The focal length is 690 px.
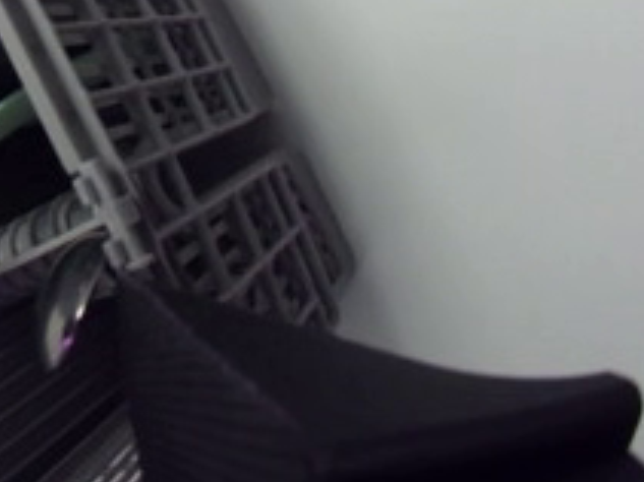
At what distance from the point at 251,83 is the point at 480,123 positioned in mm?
72

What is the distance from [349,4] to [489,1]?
0.044m

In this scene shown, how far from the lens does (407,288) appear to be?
0.752 ft

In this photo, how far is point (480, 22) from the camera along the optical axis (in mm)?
199

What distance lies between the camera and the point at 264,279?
158mm

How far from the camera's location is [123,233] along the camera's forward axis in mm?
112

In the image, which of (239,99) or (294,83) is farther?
(294,83)

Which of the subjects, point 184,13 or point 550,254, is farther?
point 550,254

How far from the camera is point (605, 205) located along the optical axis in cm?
20.6

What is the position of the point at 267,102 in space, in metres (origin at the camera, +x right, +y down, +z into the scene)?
(-0.017, -0.043, 0.216)

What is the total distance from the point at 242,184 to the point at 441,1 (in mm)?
88

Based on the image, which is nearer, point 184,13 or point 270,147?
point 184,13

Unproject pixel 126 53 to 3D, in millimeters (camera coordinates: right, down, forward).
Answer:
(-40, -39, 136)

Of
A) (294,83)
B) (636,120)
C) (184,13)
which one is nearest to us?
(184,13)

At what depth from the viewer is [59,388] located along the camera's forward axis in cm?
17.9

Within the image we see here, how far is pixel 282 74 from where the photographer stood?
8.55 inches

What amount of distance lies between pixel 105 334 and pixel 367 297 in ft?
0.284

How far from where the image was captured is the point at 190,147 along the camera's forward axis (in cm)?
14.5

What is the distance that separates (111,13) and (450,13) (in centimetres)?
10.8

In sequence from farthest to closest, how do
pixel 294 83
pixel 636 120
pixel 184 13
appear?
pixel 294 83
pixel 636 120
pixel 184 13

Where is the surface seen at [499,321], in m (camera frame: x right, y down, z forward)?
(0.060, 0.027, 0.225)

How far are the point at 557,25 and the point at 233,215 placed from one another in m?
0.115

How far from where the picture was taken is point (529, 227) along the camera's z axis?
0.214 meters
